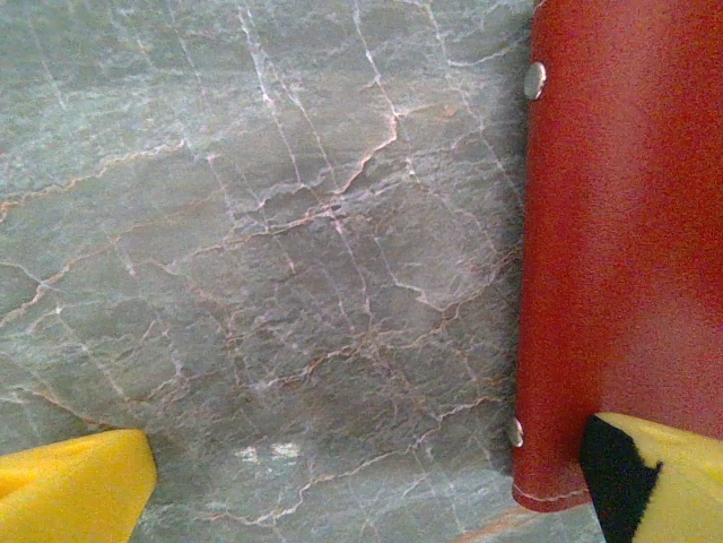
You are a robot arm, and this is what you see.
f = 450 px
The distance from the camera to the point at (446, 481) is 10 cm.
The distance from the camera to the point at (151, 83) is 8 cm.
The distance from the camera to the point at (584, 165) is 8 cm.
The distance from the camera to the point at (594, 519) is 11 cm.
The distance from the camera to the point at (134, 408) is 9 cm.
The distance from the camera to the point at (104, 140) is 8 cm.
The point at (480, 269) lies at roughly 10 cm from the camera.
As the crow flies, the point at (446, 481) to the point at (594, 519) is 4 cm.
